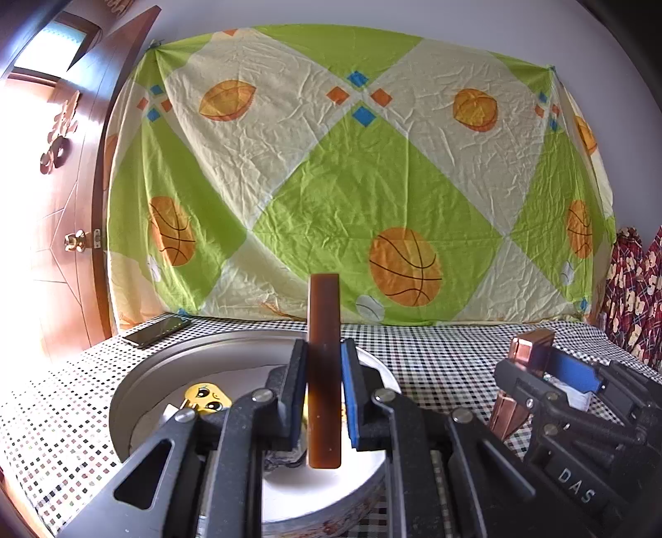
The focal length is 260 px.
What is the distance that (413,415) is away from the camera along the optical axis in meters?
0.067

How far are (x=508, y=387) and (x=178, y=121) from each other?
0.729 m

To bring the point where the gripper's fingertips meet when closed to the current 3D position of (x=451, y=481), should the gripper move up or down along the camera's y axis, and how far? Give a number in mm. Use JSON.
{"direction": "down", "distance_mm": 22}

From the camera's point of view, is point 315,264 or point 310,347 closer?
point 310,347

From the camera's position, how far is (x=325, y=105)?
1.379ft

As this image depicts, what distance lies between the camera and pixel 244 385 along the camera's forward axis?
0.289 metres

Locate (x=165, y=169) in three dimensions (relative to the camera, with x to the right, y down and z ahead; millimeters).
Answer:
(-366, -262, 460)

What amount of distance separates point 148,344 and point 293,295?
12.39 inches

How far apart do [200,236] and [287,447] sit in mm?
523

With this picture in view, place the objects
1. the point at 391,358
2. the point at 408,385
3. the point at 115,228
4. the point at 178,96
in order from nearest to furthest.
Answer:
the point at 408,385 → the point at 391,358 → the point at 178,96 → the point at 115,228

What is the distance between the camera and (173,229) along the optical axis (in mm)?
487

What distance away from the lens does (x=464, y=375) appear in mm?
316

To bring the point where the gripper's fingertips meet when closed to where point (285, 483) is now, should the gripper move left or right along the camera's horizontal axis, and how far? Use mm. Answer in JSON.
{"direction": "left", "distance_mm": 30}

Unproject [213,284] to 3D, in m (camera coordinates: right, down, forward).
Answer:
(-0.241, 0.002, 0.517)

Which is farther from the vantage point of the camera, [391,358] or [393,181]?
[393,181]

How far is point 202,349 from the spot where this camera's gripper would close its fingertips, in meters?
0.230

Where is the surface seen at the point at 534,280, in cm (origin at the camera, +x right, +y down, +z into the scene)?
(50.7, -0.7, 45.1)

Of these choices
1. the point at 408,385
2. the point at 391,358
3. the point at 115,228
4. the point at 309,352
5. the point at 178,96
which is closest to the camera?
the point at 309,352

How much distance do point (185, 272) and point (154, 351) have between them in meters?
0.199

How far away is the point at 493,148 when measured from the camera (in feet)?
1.335

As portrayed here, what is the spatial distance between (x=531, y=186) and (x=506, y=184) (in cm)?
8.4

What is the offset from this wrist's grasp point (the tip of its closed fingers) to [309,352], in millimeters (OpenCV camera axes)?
(-6, -2, -16)

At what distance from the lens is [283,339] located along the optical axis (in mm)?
330

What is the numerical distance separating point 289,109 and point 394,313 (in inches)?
18.79

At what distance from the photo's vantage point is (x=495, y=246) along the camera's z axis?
45.0 cm

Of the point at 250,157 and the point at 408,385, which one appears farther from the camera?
the point at 250,157

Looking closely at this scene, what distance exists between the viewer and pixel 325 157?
44.1cm
